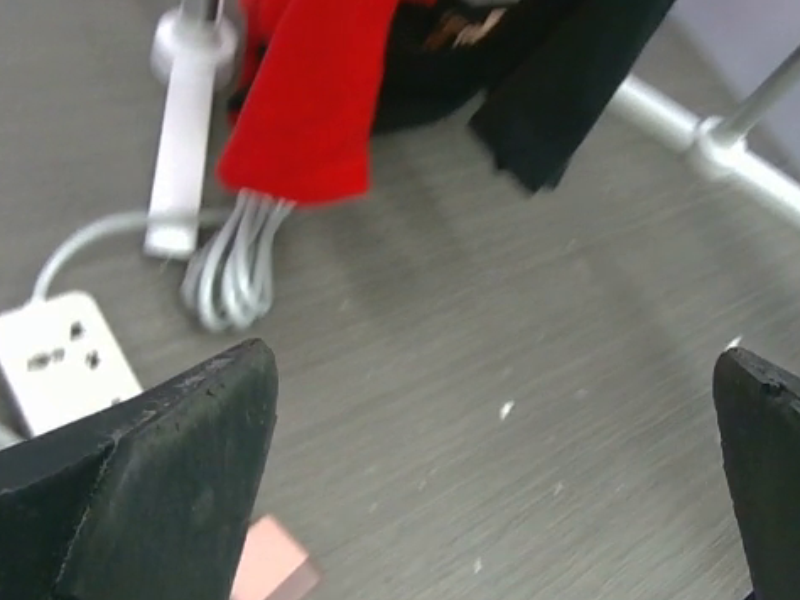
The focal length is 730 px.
So is the plug seen at 64,365 left of the fingers, or right of them?
left

Along the line the hand is pointing, how far ahead of the fingertips does the plug seen at 64,365 lie, in centimetres? Round it.
11 cm

